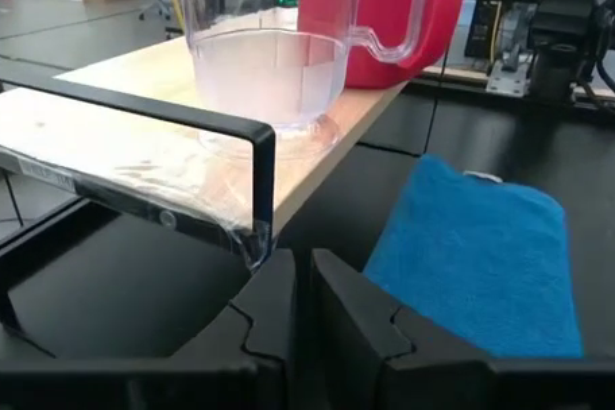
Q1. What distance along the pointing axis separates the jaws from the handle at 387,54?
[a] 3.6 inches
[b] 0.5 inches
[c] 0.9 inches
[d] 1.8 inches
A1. [a]

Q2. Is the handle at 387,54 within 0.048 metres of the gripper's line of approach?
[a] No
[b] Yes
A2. [a]

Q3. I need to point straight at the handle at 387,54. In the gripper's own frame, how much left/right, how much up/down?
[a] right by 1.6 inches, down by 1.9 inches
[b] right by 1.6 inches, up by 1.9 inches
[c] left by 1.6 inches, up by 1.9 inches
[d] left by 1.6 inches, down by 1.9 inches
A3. [b]

